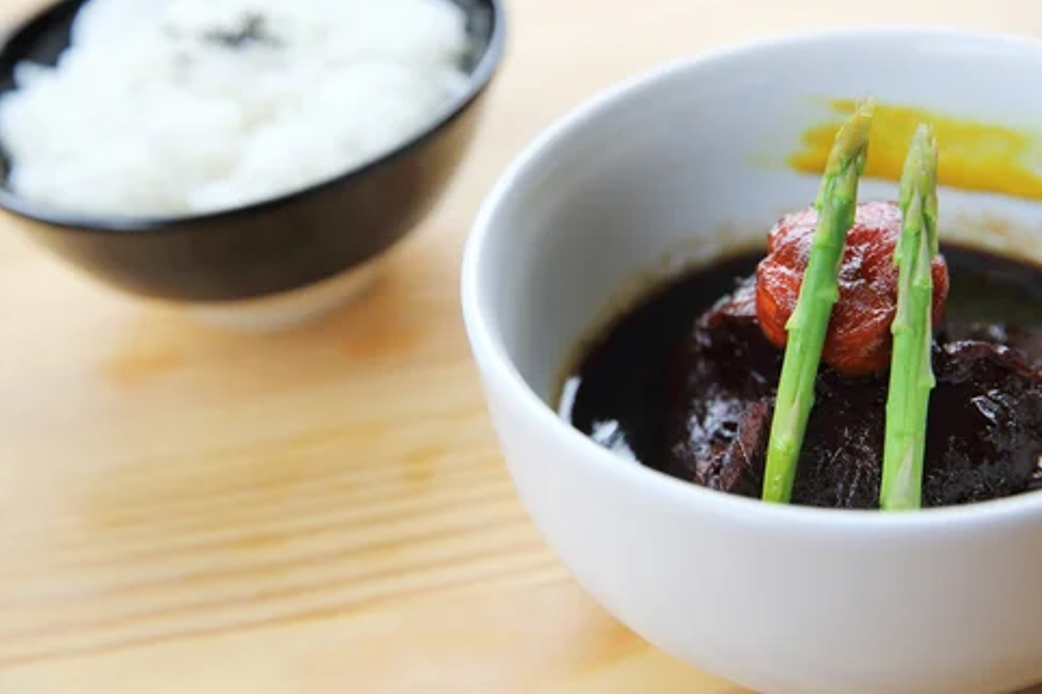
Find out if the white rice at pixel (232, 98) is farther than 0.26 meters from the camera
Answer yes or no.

Yes.

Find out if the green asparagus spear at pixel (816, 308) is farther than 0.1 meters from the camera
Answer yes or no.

Yes.

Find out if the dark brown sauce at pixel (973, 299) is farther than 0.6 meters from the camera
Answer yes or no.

No.

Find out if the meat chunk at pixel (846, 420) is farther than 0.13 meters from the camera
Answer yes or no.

Yes.

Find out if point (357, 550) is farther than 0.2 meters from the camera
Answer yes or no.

Yes.

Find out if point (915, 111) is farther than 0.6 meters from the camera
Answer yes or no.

No.

